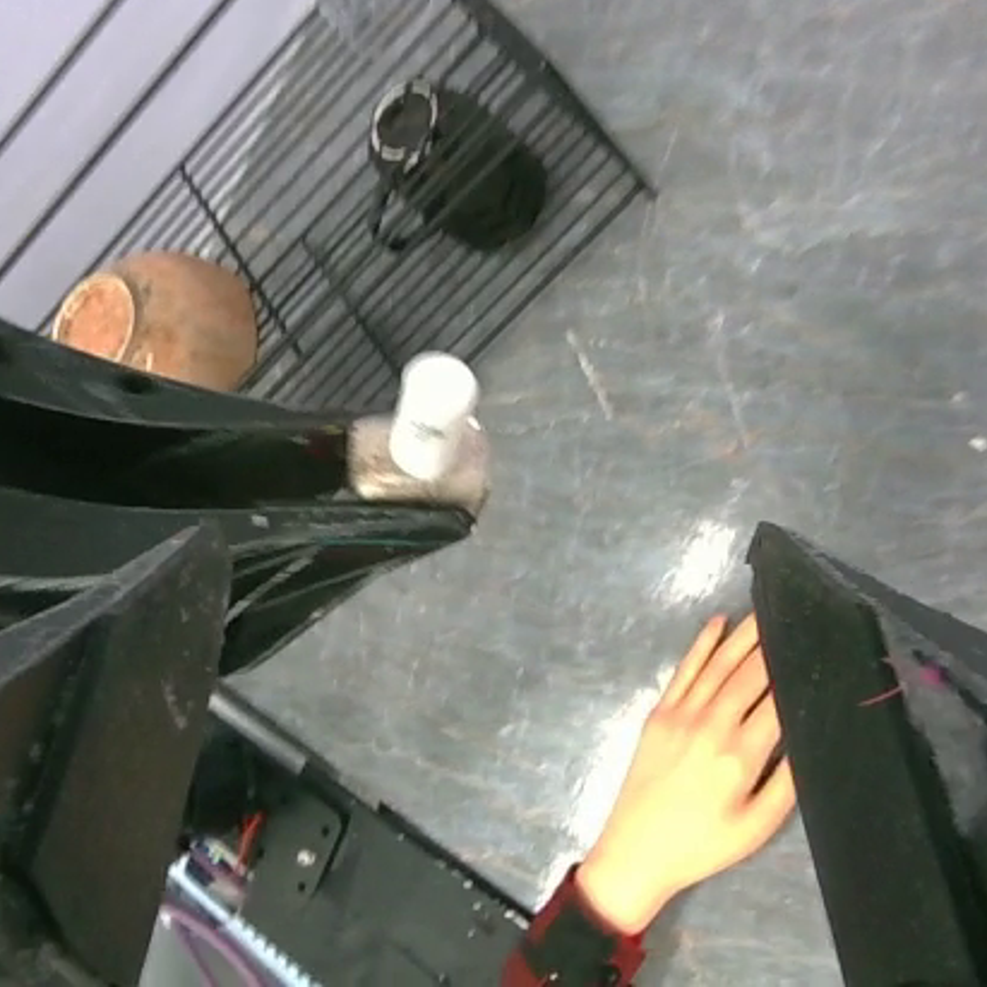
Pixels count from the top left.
1. The gripper must shift which way to line up with the brown pot at (x=174, y=315), left or right?
left
2. How far to go forward till I'm level with the brown pot at (x=174, y=315) in mm?
301 mm
